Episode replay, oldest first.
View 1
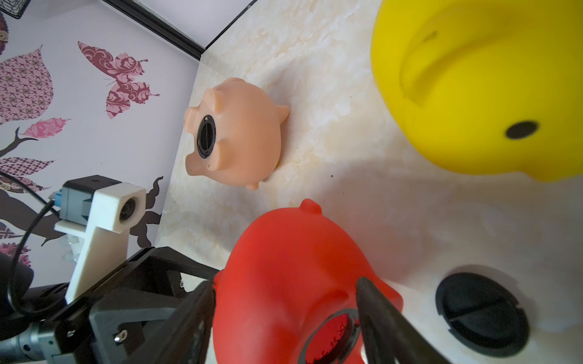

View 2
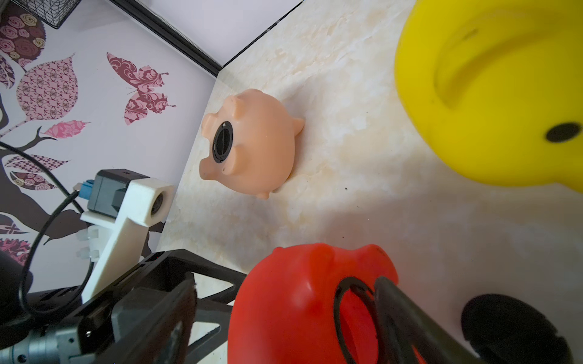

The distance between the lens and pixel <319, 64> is 0.305 meters.
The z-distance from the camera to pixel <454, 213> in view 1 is 0.136 meters.
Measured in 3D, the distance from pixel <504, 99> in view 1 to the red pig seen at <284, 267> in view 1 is 0.111 meters.
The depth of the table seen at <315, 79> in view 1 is 0.258 meters.
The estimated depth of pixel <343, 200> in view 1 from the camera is 0.195 meters.
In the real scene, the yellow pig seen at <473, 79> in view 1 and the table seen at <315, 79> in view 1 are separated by 0.206 meters, point to point.
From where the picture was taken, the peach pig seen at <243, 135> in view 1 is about 0.205 meters away.
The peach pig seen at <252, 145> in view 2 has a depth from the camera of 0.205 meters.
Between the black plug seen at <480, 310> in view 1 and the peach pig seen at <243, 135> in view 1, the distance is 0.207 meters.
